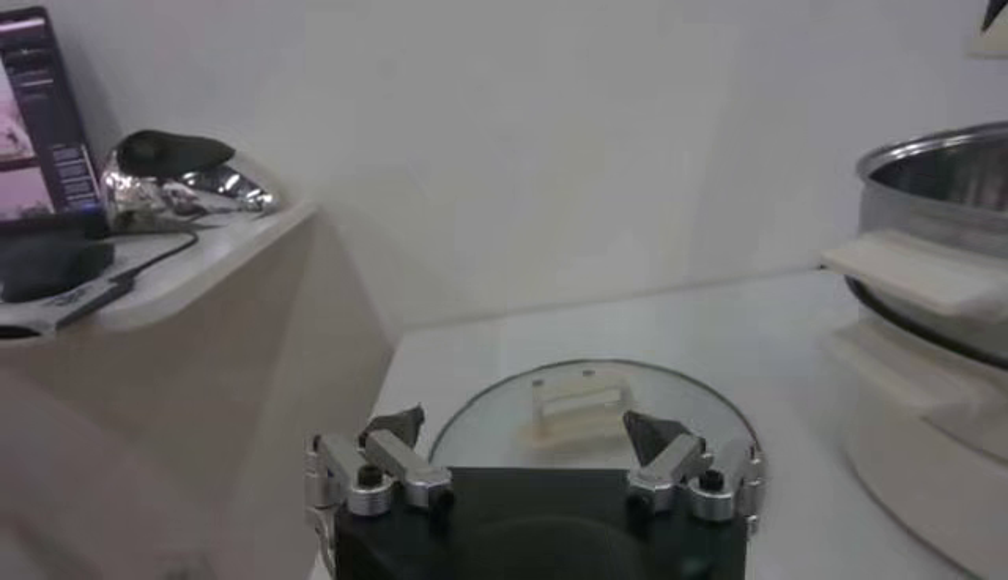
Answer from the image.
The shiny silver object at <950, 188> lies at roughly 0.381 m from the camera.
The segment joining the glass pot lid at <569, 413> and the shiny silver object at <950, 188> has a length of 0.332 m.
